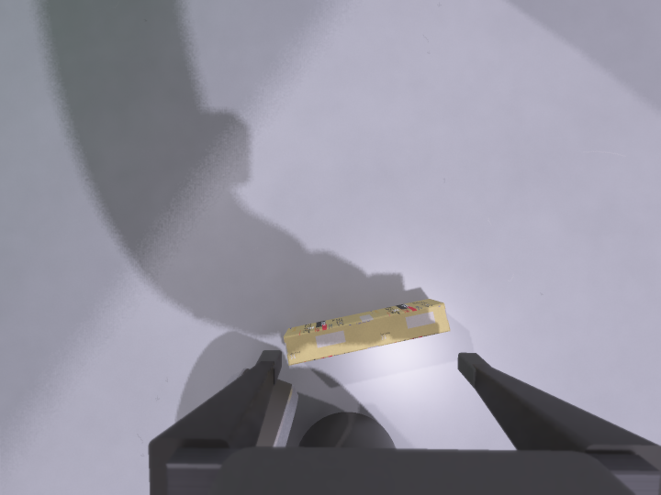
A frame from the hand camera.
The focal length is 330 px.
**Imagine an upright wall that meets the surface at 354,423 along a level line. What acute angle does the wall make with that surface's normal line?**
88 deg

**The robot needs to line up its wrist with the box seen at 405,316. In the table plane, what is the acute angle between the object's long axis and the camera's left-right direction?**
12 deg

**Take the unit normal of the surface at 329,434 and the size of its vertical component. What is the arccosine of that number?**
88 deg

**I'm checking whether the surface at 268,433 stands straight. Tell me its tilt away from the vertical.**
41 deg

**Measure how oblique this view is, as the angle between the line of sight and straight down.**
4 deg

